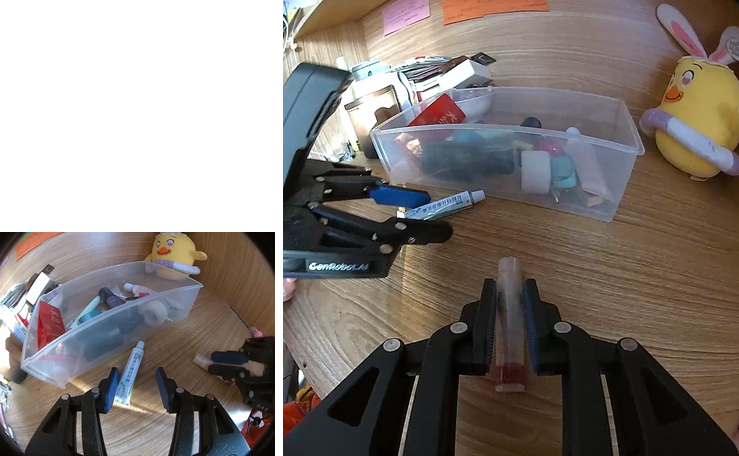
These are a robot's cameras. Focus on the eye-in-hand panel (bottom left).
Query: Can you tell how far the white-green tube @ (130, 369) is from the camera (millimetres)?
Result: 121
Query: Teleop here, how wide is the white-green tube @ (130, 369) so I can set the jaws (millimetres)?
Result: 16
